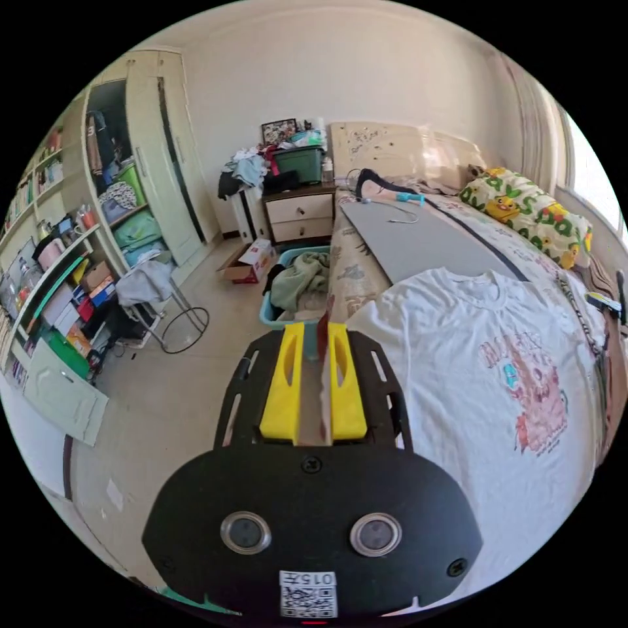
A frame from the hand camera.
Comparing how far the surface at [398, 182] and the surface at [443, 299] are from the camera, the farther is the surface at [398, 182].
The camera sees the surface at [180, 432] at a depth of 2 ft.
Comparing the surface at [294, 161] with the surface at [180, 254], the object at greater depth is the surface at [180, 254].
distance from the surface at [398, 182] to the surface at [178, 196] is roughly 7 ft
From the surface at [294, 161] to the surface at [180, 254] it is 5 ft.
